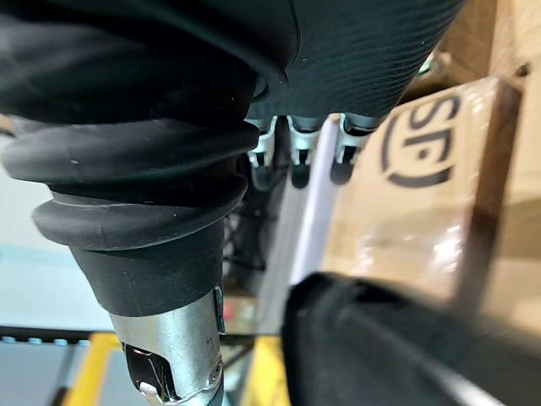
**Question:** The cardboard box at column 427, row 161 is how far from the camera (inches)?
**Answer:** 7.3 in

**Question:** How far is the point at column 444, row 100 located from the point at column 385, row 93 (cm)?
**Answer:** 13.6 cm

